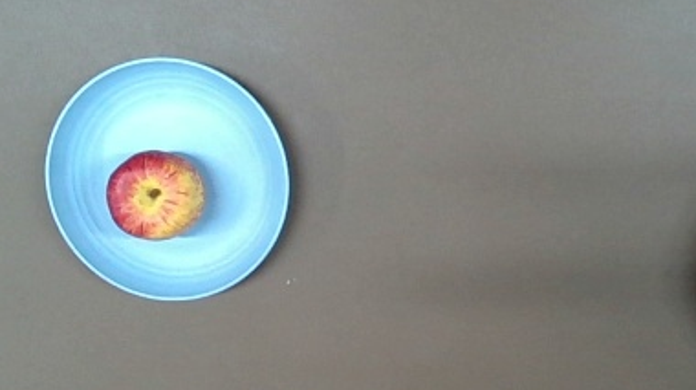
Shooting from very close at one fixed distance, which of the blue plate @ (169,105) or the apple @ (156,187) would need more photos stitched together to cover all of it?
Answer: The blue plate
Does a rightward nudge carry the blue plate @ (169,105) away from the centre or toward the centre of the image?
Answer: Toward the centre
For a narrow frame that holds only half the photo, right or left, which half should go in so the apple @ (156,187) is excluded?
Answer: Right
